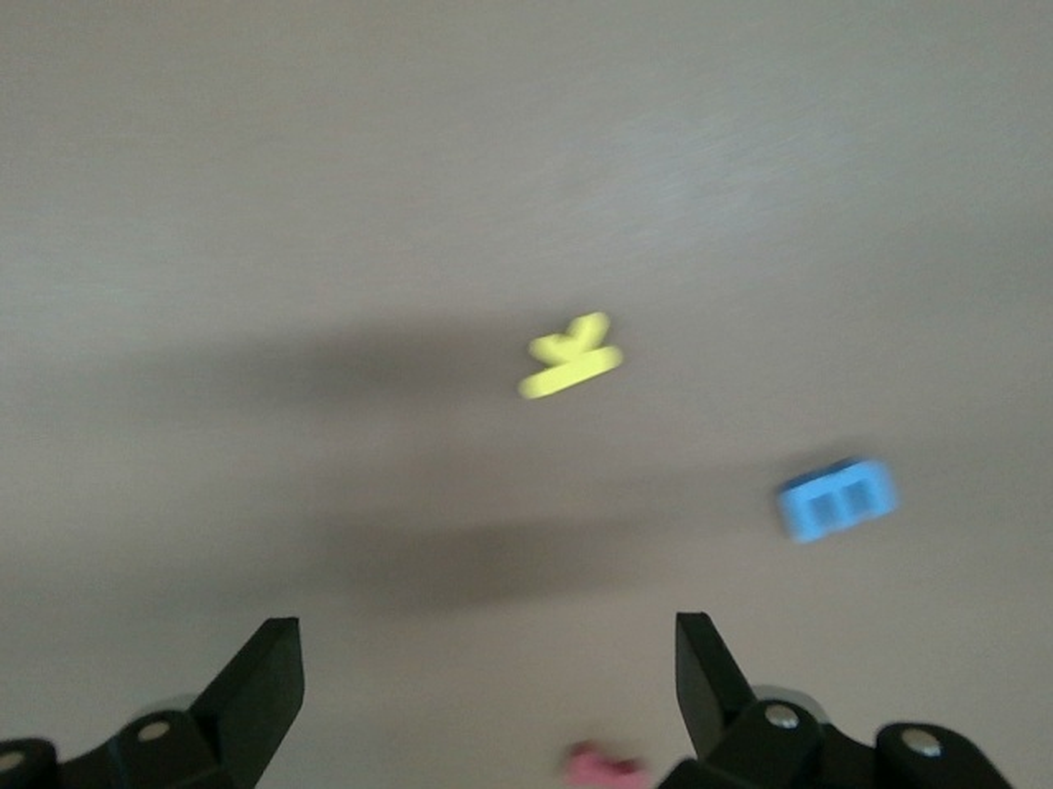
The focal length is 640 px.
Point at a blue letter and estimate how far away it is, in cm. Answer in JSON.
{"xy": [836, 498], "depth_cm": 24.4}
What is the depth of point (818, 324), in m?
0.238
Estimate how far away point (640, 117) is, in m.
0.225
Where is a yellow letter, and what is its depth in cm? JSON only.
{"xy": [570, 359], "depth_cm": 23.5}
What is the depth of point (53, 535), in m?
0.259
